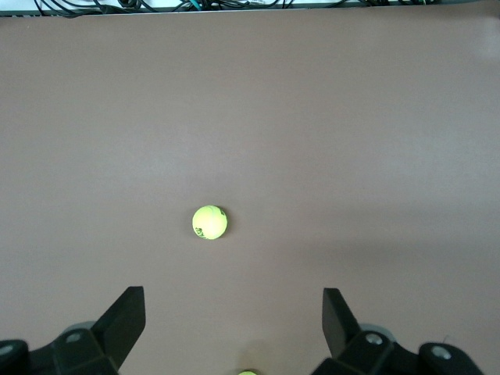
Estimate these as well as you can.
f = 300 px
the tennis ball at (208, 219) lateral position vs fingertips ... Left 7.5 cm
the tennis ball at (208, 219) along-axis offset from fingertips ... 42.2 cm
